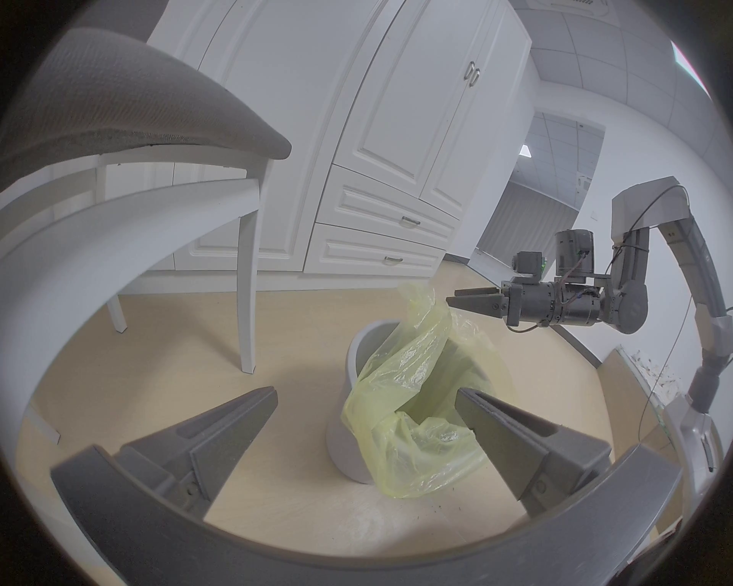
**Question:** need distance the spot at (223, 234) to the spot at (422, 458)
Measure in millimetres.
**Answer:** 620

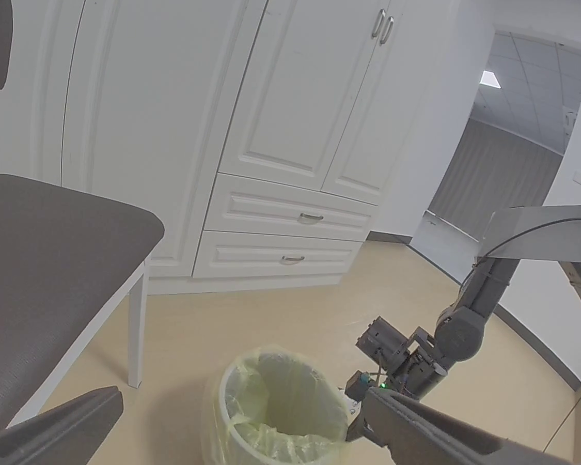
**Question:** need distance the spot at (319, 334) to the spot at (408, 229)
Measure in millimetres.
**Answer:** 2076

